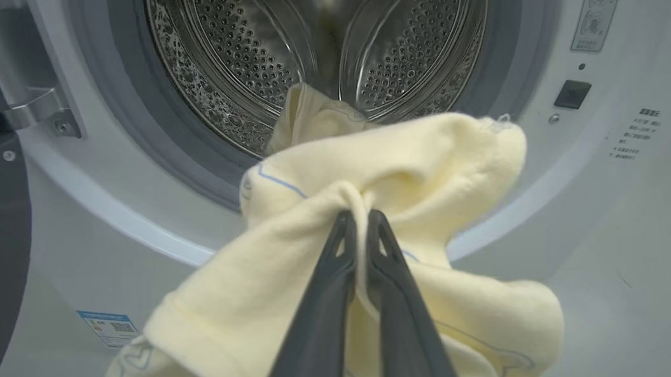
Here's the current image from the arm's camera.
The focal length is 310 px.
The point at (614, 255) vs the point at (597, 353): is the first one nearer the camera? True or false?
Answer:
false
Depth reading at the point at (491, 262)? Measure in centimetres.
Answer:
34.3
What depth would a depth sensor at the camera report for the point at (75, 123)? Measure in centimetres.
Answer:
23.5
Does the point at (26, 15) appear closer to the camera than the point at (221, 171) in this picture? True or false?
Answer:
true
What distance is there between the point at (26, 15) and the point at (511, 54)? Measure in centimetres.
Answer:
31.1
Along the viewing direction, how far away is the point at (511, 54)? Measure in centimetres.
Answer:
20.6
